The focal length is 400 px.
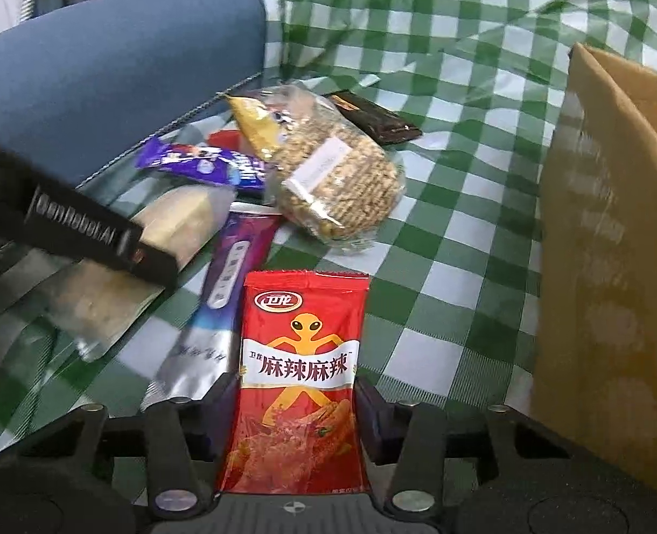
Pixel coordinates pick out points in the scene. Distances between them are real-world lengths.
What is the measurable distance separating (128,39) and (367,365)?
30.0 centimetres

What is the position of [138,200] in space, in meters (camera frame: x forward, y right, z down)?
(0.280, -0.143, -0.052)

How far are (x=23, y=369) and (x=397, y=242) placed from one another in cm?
23.8

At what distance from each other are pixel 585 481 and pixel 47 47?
349 mm

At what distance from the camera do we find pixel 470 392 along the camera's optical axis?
17.8 cm

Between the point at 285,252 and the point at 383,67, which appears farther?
the point at 383,67

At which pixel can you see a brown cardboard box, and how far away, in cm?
[623,251], 11.0 cm

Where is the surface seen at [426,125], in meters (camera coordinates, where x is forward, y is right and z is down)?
(0.375, 0.098, -0.140)

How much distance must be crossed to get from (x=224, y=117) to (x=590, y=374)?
381 millimetres

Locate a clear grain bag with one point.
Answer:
(337, 187)

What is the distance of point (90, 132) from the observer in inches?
9.71

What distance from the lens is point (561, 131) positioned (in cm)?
24.8

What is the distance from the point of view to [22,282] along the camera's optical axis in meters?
0.193

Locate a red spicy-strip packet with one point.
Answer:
[299, 359]

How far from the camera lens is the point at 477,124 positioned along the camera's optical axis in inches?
14.36

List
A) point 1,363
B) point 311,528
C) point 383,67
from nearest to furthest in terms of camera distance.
point 311,528 < point 1,363 < point 383,67

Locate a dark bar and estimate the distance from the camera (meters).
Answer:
(381, 117), 0.368 meters

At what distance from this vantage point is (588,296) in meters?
0.137

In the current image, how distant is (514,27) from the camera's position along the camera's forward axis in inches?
14.06

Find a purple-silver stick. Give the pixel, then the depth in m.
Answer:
[219,305], 0.200 m

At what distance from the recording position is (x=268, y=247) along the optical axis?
0.248 metres

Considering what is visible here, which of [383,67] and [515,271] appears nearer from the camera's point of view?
[515,271]
